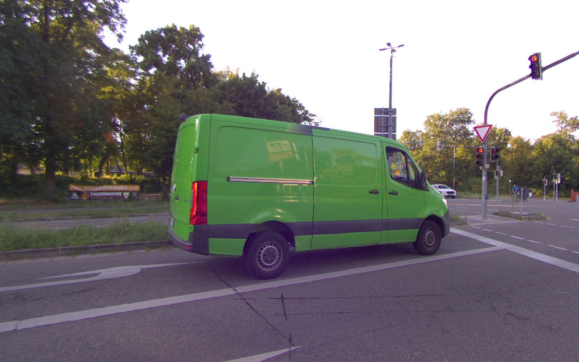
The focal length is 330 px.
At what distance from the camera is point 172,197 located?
5029mm

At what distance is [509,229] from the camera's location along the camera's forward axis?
9.80 meters

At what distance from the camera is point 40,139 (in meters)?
19.5

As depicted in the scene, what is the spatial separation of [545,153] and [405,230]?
220 ft

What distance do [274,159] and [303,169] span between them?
1.73ft

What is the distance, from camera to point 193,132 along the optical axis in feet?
15.0

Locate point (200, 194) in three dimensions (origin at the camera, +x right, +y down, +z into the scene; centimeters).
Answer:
(-120, 17, 449)

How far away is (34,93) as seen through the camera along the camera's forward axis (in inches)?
773

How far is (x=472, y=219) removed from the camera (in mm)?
12693

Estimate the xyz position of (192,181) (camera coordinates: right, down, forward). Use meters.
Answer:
(-1.31, 0.00, 4.55)

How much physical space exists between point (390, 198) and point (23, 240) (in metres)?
6.81

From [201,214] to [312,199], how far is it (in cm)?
176

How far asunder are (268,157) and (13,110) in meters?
20.1

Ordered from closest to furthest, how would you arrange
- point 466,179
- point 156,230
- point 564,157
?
point 156,230 → point 564,157 → point 466,179

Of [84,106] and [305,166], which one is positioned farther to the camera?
[84,106]

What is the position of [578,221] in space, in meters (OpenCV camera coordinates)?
(11.46, 1.53, 12.60)

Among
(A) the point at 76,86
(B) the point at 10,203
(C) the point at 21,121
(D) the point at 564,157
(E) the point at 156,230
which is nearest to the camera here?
(E) the point at 156,230

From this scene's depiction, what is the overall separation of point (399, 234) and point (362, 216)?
3.60 feet

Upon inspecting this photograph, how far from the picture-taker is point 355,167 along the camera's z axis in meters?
5.80

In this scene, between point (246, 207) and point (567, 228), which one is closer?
point (246, 207)

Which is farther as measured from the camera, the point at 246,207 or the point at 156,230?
the point at 156,230

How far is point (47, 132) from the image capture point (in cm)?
1940

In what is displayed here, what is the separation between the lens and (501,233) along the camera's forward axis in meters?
9.37
